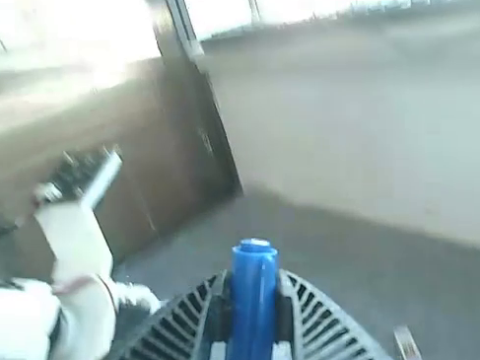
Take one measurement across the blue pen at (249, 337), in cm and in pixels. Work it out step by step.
Physical span ≈ 1.3 cm
Endpoints: (231, 336), (277, 339)
Span in pixels = √((277 - 231)² + (339 - 336)²) = 46 px
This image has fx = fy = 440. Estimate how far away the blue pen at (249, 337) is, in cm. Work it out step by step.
Depth = focal length × physical span / span in pixels = 440 × 1.3 / 46 = 12.4 cm
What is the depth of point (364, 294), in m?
0.545
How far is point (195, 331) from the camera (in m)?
0.105
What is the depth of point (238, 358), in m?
0.125
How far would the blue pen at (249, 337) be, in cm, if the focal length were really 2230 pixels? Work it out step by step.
Depth = focal length × physical span / span in pixels = 2230 × 1.3 / 46 = 63.0 cm
